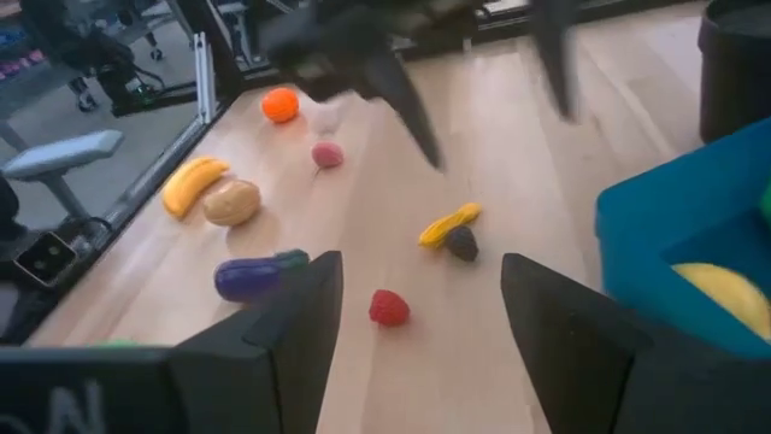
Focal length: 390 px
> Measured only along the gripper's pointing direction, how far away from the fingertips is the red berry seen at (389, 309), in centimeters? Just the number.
12.8
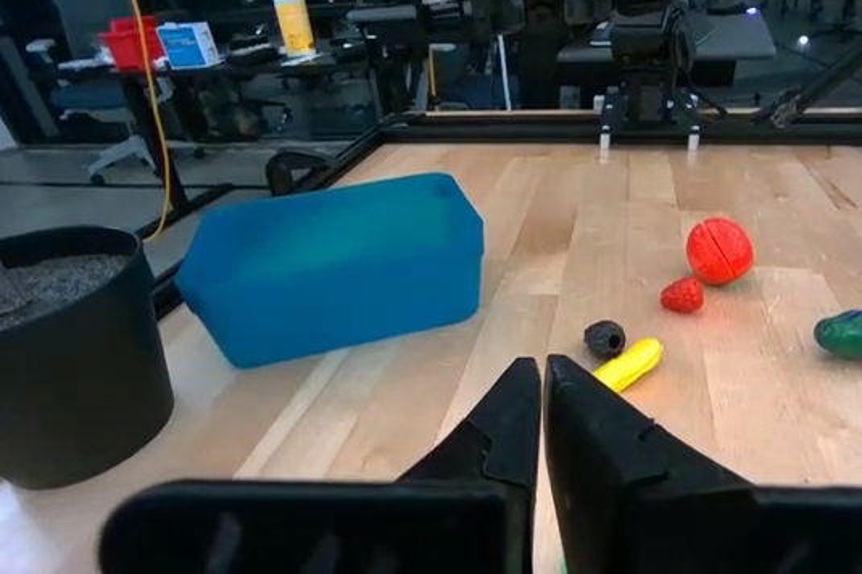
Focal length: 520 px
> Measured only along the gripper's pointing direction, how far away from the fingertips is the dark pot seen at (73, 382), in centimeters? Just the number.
10.8
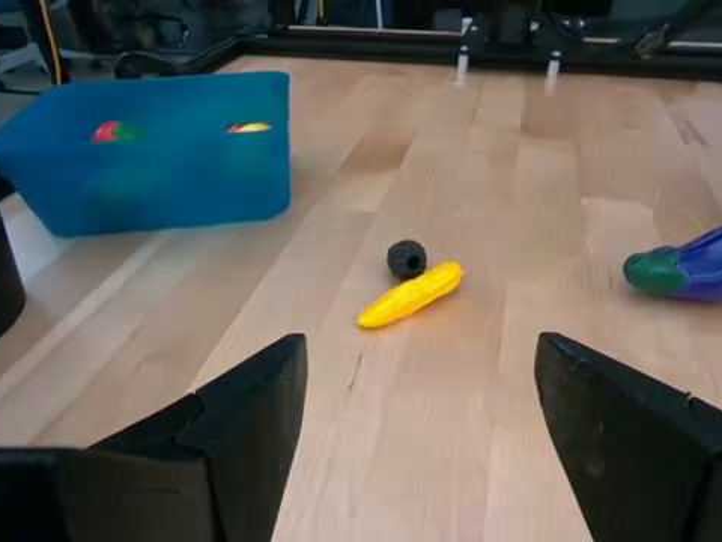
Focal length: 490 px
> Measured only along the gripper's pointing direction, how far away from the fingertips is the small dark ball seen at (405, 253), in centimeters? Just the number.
16.4
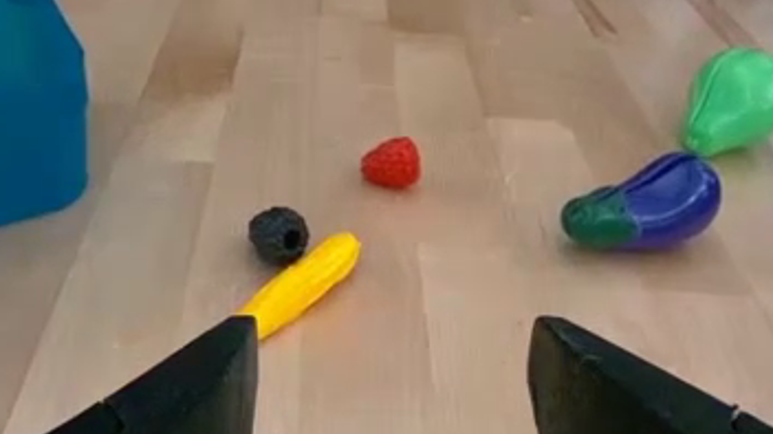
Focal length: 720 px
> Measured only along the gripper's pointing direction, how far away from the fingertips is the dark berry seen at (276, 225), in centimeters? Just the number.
16.5
